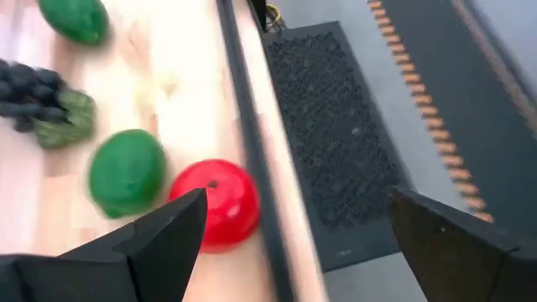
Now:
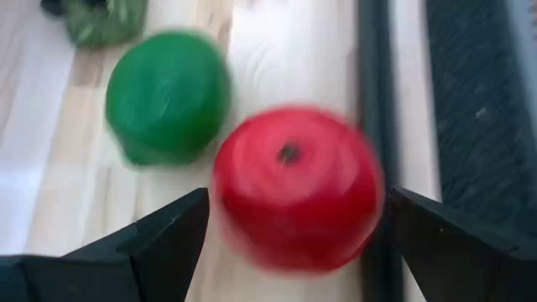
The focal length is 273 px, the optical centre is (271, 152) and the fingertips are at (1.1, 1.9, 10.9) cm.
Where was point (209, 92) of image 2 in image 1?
[153, 163]
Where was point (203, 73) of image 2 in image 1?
[148, 152]
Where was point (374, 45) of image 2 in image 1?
[245, 115]
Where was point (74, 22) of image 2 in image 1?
[43, 133]
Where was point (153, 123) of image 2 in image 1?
[121, 189]
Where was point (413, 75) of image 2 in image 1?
[274, 128]
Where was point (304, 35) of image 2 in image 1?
[207, 116]
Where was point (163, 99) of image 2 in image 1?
[125, 173]
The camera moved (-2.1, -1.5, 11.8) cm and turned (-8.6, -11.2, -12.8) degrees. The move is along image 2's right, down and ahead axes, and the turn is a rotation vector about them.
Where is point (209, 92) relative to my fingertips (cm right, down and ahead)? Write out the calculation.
Same point in image 1: (153, 163)
Lens distortion: small, but the parallax is too slight for a reliable depth
Depth by eye ≈ 14.8 cm
Right of the camera = (x - centre x) × depth / focal length = (209 - 271) × 14.8 / 273 = -3.4 cm
Down from the camera = (y - centre y) × depth / focal length = (92 - 152) × 14.8 / 273 = -3.3 cm
Offset = (right, down, depth) - fingertips = (-3.4, -3.3, 14.8) - (1.1, 1.9, 10.9) = (-4.5, -5.2, 3.9) cm
Between the fingers? no
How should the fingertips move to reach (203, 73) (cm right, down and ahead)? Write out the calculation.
Same point in image 1: (148, 152)
Lens distortion: small
Without the rotation = (148, 152) rotated by (8.6, 11.2, 12.8) degrees = (213, 92)
Parallax in y = 92 - 73 = 19 px
Pixels from centre = 92 - 152 = -60 px
Depth = (focal length × move down - pixels from centre × move ahead) / parallax = (273 × (-1.5) - (-60) × 11.8) / 19 = (-409.5 - (-708)) / 19 = 298.5 / 19 = 15.7 cm
Right of the camera = (x - centre x) × depth / focal length = (203 - 271) × 15.7 / 273 = -3.9 cm
Down from the camera = (y - centre y) × depth / focal length = (73 - 152) × 15.7 / 273 = -4.5 cm
Offset = (right, down, depth) - fingertips = (-3.9, -4.5, 15.7) - (1.1, 1.9, 10.9) = (-5.0, -6.4, 4.8) cm
Between the fingers? no
